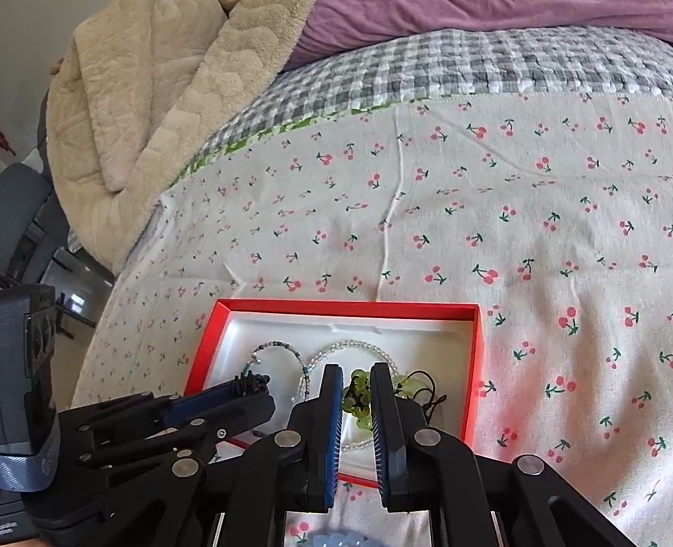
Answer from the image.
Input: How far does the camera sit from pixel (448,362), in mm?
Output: 155 millimeters
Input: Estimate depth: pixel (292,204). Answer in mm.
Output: 334 millimeters
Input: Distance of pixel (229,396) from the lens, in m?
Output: 0.183 meters
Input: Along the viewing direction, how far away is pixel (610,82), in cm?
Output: 20.2 centimeters
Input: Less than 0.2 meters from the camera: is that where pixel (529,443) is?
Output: yes
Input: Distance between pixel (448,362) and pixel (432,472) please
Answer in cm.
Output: 9.5 centimeters
